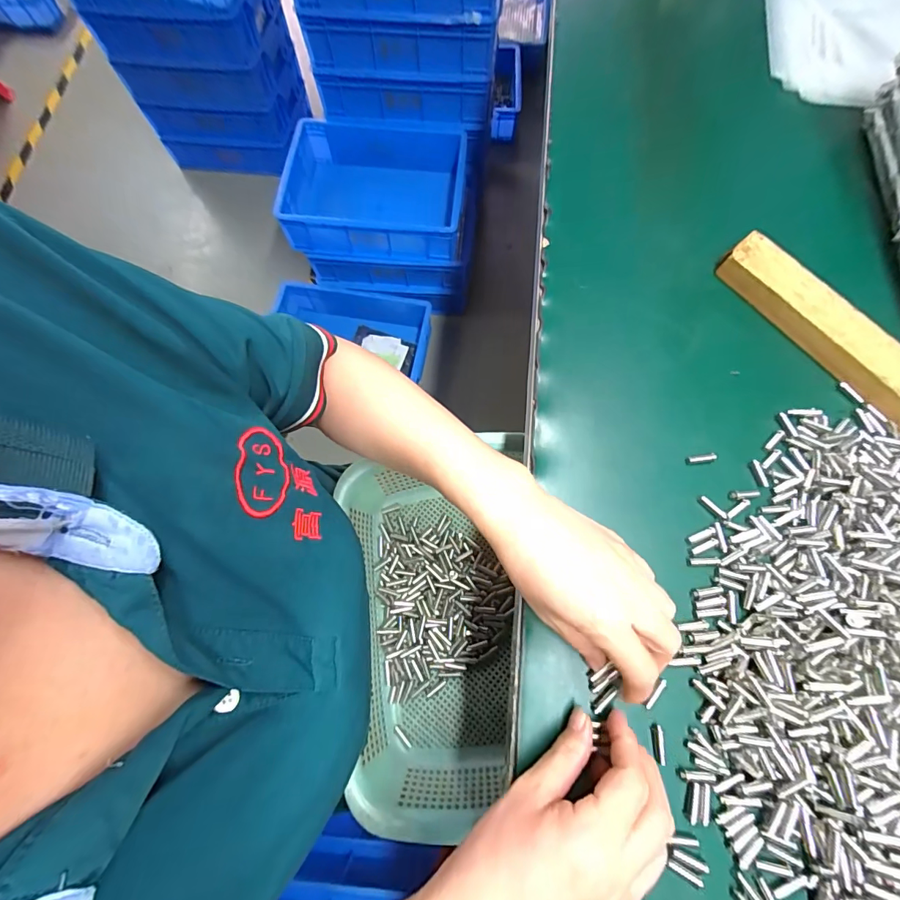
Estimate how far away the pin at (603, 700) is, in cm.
28.0
